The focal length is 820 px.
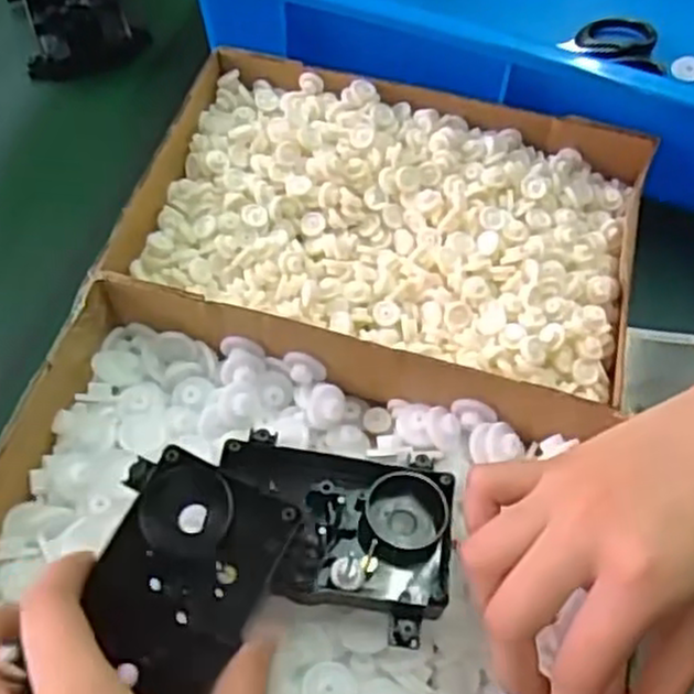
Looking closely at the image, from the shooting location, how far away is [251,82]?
0.467 metres

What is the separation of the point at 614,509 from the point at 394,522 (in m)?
0.115

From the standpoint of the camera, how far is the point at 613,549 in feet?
0.872

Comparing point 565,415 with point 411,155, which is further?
point 411,155

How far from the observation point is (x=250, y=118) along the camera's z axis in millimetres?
462

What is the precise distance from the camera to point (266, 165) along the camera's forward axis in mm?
438

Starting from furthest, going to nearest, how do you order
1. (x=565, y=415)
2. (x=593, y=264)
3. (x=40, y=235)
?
(x=40, y=235)
(x=593, y=264)
(x=565, y=415)

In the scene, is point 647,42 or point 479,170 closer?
point 479,170

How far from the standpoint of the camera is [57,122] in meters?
0.511

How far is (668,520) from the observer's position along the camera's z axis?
10.54 inches

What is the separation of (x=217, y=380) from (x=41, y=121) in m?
0.232

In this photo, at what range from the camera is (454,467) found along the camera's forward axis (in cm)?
37.9

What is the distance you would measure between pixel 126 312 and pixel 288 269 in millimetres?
83

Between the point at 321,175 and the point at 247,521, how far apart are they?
20.4 cm

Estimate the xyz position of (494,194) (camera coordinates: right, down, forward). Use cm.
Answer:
(7.8, -8.2, 43.1)

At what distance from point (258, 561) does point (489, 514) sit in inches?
3.49

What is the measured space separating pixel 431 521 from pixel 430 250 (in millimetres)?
139

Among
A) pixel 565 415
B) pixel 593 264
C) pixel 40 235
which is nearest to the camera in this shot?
pixel 565 415

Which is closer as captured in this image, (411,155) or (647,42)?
(411,155)

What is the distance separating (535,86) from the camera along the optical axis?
0.427 metres

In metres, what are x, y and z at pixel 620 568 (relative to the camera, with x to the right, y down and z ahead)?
(0.088, 0.071, 0.263)

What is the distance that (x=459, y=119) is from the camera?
45.3 centimetres

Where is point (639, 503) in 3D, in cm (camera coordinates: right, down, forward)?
(9.7, 5.1, 27.0)
